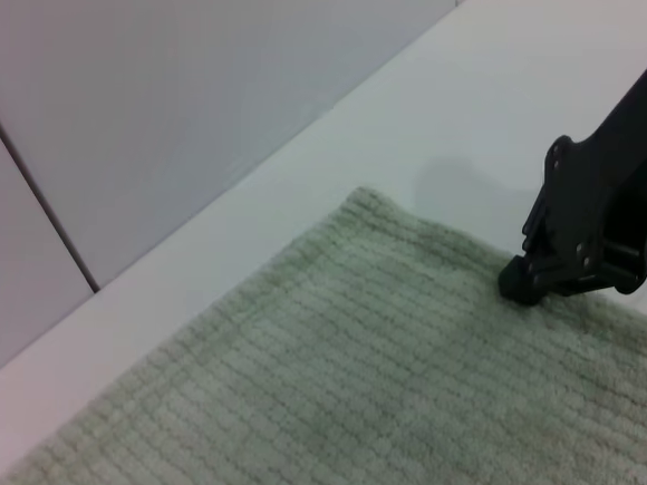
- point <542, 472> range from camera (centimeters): 28.7
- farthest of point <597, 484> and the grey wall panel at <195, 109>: grey wall panel at <195, 109>
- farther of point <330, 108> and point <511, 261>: point <330, 108>
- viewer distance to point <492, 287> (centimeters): 36.2
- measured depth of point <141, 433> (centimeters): 33.2
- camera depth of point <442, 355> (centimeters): 33.6
